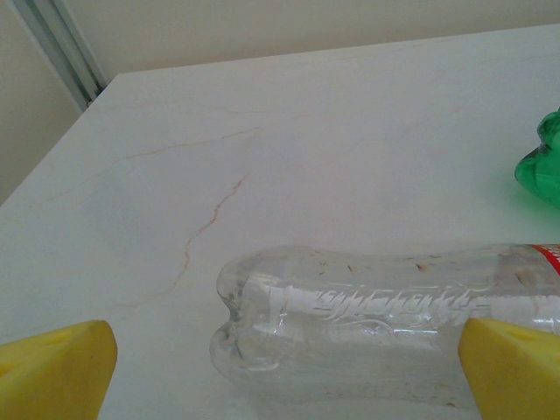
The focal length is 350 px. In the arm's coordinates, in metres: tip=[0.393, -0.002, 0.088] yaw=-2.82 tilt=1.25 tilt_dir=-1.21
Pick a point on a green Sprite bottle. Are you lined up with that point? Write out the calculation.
Green Sprite bottle: at (537, 171)
Spot straight below the gripper: (307, 416)
Offset right in the picture: about 0.132 m
Offset up in the picture: about 0.103 m
Picture right, in the arm's axes = (cos(yaw), sin(yaw)) = (cos(-2.82), sin(-2.82)) = (-0.949, -0.316)
Picture up, in the arm's axes = (-sin(yaw), cos(yaw)) = (0.316, -0.949)
Move = offset right * picture right + offset up * picture up = 0.132 * (-0.949, -0.316) + 0.103 * (0.316, -0.949) = (-0.093, -0.139) m
Target = tip + move = (0.393, -0.002) + (-0.093, -0.139) = (0.300, -0.141) m
Length of the move = sqrt((-0.093)^2 + (-0.139)^2) = 0.167 m
Lined up (within 0.02 m)? 0.167 >= 0.02, so no
